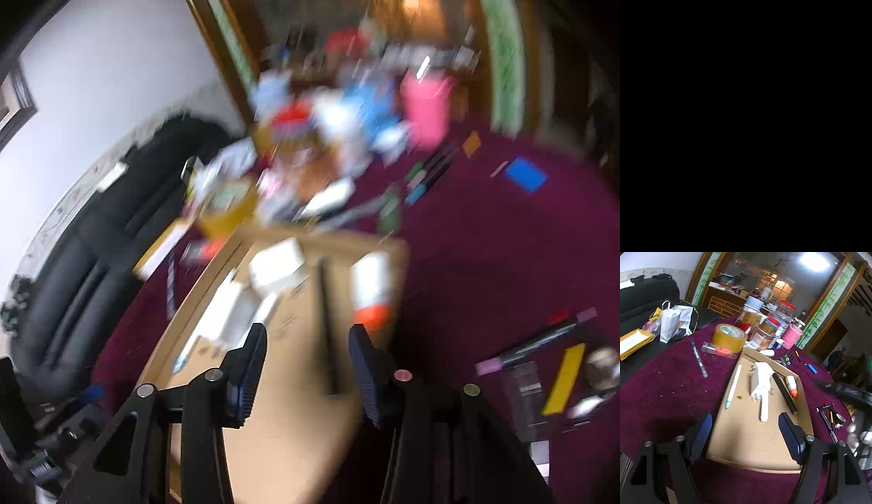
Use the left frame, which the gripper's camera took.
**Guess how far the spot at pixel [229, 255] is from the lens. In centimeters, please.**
I'd estimate 27.9 cm.

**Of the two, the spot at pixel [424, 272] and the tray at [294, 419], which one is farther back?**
The spot at pixel [424, 272], it's more distant.

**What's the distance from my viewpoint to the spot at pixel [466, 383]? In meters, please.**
The depth is 0.145 m.

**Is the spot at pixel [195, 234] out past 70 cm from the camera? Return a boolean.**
false

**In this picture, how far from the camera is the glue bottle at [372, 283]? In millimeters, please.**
Around 203 mm.

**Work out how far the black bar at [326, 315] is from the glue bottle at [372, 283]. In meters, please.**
The distance is about 0.051 m.

